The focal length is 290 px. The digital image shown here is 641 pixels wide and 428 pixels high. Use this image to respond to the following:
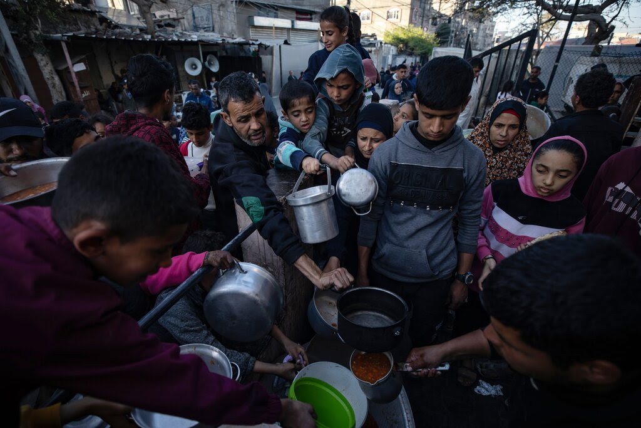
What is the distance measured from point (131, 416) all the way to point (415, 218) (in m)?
1.99

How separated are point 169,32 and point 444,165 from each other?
1853 centimetres

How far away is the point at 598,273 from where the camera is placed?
2.68 ft

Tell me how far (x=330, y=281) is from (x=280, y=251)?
35 centimetres

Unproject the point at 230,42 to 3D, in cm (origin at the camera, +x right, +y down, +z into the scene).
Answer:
(-503, -960, 1634)

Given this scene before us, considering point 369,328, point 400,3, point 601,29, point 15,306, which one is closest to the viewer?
point 15,306

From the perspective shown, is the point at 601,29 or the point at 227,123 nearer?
the point at 227,123

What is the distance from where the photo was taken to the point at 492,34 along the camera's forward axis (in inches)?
2092

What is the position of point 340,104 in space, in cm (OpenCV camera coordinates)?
(19, -100, 267)

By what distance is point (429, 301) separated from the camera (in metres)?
2.22

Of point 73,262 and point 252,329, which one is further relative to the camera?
point 252,329

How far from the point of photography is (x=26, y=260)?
76cm

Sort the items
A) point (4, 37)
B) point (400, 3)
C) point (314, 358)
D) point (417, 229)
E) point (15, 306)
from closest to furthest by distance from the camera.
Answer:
point (15, 306) → point (417, 229) → point (314, 358) → point (4, 37) → point (400, 3)

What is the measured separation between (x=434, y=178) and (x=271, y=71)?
2070 centimetres

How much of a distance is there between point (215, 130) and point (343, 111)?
116 cm

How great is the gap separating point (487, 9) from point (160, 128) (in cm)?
1606

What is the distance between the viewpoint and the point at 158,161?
97 centimetres

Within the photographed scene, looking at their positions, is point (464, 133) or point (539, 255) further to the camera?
point (464, 133)

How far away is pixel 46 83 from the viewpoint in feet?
34.0

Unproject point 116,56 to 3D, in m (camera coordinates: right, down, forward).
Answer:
(-9.76, -7.53, 13.95)

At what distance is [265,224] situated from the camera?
1.77 m

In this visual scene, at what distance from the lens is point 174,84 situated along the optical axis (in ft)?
8.88

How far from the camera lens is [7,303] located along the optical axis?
0.68 meters
